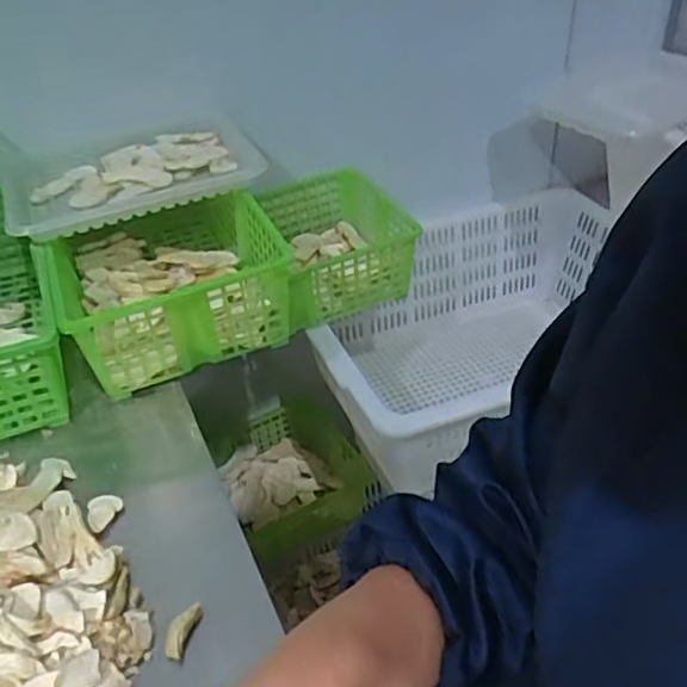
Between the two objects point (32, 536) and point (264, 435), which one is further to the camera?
point (264, 435)

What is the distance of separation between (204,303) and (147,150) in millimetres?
295

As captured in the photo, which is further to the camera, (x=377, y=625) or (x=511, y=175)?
(x=511, y=175)

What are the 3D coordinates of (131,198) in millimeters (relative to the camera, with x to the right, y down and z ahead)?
(-219, -150, 712)

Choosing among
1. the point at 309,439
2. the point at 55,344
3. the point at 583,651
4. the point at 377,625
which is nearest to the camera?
the point at 583,651

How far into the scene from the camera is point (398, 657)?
342mm

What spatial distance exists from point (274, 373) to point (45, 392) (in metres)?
0.56

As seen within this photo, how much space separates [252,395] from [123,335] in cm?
53.8

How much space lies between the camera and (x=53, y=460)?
586 mm

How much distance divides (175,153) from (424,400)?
582 millimetres

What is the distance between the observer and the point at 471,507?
1.294 feet

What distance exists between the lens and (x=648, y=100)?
42.30 inches

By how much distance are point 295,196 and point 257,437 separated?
0.43 metres

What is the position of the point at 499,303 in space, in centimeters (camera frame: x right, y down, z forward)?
(27.4, -7.0, 121.2)

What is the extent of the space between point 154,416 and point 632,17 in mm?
900

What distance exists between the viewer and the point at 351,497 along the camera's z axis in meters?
1.06

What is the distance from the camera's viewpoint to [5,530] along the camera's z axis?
1.618 ft

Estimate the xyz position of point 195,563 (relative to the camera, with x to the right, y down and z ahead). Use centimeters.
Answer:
(-11.1, 16.5, 51.6)

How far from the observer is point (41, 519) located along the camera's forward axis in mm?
535

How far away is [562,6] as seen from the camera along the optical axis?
3.619ft

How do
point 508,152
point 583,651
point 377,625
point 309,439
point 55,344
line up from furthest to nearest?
1. point 309,439
2. point 508,152
3. point 55,344
4. point 377,625
5. point 583,651

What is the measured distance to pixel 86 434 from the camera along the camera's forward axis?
62.2cm

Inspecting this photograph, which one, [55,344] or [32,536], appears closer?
[32,536]
